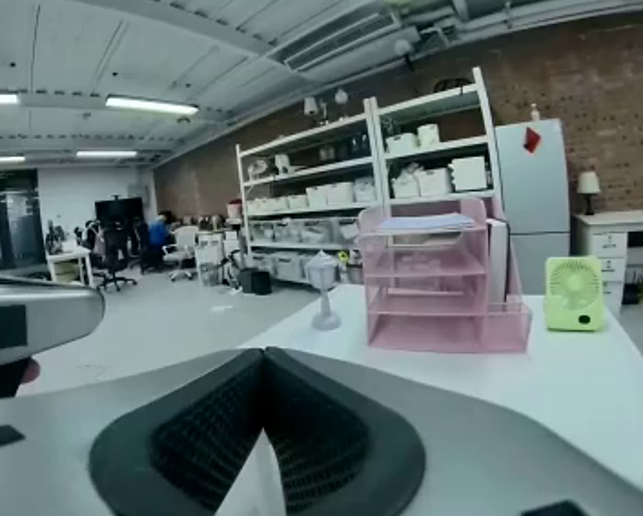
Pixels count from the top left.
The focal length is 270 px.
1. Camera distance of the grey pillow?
Can't see any grey pillow.
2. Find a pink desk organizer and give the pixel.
<438, 296>
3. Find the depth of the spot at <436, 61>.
2.46 meters.
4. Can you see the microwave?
No.
